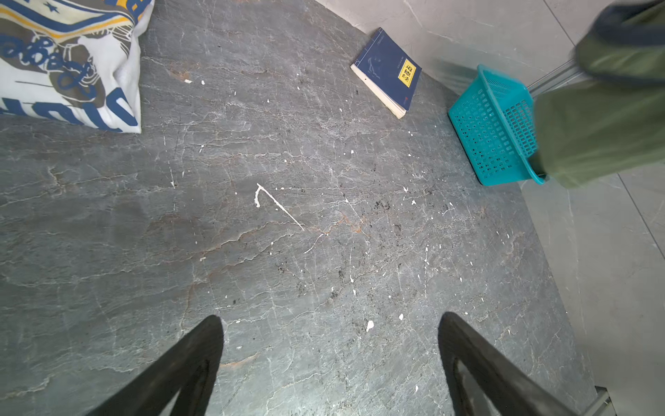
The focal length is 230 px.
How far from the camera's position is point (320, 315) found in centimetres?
24.1

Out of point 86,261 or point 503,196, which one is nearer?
point 86,261

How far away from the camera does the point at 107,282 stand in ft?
0.55

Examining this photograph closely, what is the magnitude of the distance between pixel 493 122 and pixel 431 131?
0.412ft

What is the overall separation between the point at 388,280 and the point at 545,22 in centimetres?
68.7

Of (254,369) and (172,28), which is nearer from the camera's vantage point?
(254,369)

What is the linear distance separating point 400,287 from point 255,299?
7.41 inches

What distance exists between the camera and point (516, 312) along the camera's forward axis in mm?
443

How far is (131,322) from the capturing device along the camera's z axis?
16.7 centimetres

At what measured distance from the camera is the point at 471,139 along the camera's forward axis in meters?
0.54

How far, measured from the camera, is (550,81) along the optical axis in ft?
2.24

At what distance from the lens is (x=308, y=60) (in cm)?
36.3

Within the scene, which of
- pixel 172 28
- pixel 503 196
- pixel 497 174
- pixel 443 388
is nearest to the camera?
pixel 172 28

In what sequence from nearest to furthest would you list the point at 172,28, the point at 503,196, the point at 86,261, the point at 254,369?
the point at 86,261 → the point at 254,369 → the point at 172,28 → the point at 503,196

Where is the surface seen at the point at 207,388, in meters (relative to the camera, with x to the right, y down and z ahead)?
(-0.043, 0.061, 0.080)

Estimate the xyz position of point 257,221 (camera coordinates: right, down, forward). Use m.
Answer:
(-0.076, 0.022, 0.239)

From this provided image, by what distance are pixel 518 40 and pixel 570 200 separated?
0.42 meters

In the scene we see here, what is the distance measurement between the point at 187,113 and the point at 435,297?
0.38 meters

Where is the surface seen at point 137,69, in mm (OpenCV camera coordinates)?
(-171, -106, 204)

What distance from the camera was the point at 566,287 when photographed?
1.943ft

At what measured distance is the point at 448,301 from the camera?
1.152 ft

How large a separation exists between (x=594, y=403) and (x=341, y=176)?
0.71 m

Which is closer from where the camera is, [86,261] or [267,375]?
[86,261]
